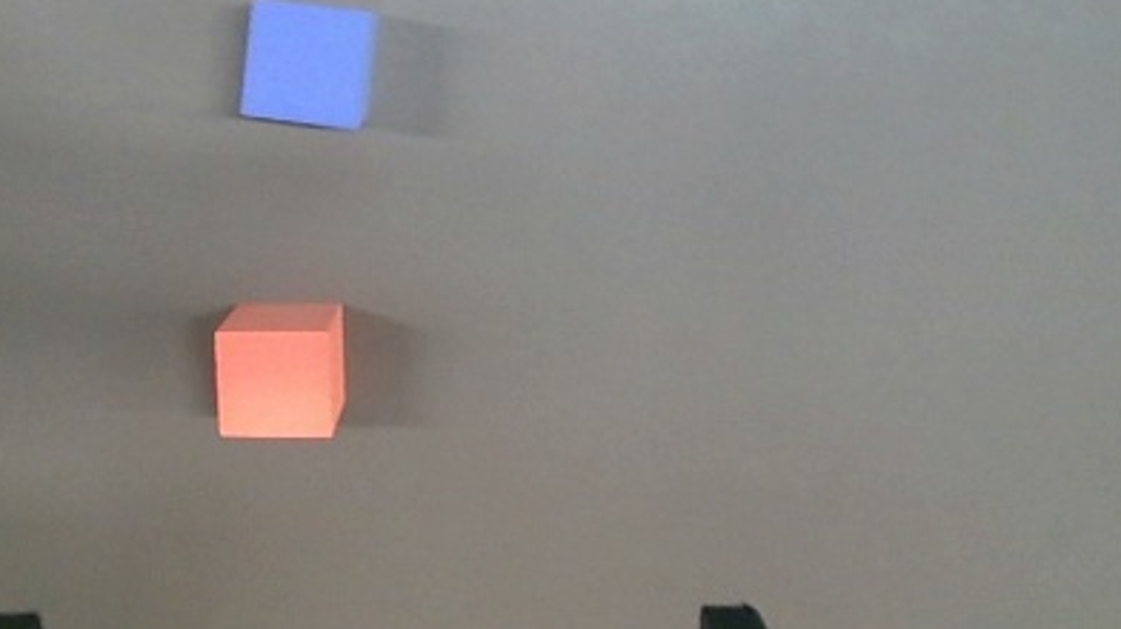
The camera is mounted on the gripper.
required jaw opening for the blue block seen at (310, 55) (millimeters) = 63
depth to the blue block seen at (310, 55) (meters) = 0.565
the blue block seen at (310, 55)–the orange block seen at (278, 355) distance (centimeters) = 16.1
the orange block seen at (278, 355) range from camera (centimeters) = 59.6
